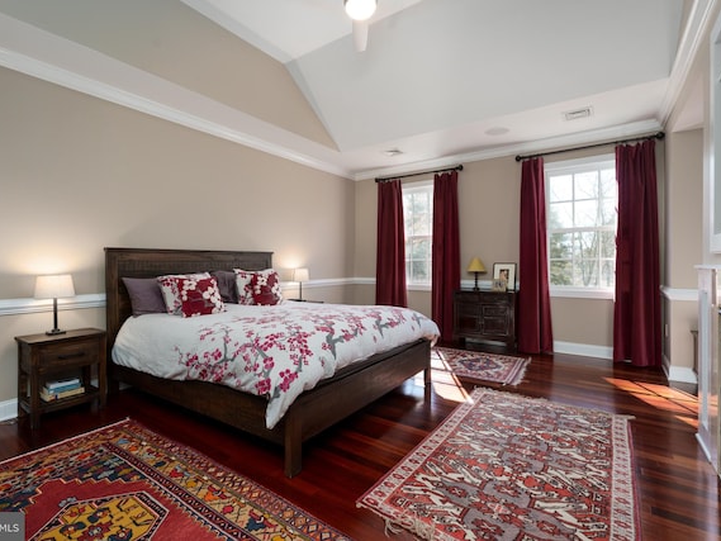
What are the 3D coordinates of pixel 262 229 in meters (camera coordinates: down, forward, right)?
(-0.52, 4.66, -1.25)

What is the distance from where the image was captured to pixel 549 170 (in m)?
4.79

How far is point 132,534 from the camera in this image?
4.87 feet

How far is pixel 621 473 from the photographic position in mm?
2062

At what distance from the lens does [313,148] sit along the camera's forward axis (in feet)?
16.0

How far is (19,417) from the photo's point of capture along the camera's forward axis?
101 inches

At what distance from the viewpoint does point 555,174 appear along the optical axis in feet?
15.7

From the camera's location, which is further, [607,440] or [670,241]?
[670,241]

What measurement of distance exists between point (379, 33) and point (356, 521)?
3.74m

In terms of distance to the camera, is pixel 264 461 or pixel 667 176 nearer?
pixel 264 461

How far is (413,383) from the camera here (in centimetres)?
356

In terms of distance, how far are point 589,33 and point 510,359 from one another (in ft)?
10.5

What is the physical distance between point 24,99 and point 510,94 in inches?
161

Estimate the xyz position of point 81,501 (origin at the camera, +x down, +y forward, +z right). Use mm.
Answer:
(1084, 1676, -1313)

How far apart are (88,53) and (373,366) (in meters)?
3.05

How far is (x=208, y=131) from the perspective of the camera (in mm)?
3931

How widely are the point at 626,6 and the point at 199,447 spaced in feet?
13.9

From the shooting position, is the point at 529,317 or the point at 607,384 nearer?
the point at 607,384

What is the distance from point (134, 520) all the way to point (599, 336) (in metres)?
4.81

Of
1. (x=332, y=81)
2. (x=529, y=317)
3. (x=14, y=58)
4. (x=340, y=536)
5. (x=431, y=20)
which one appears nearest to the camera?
(x=340, y=536)

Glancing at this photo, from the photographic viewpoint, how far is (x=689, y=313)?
3.62 metres

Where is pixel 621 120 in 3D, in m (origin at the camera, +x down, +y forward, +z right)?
(-1.61, 4.15, 2.80)

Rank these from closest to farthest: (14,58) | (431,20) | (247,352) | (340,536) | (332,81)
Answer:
(340,536)
(247,352)
(14,58)
(431,20)
(332,81)
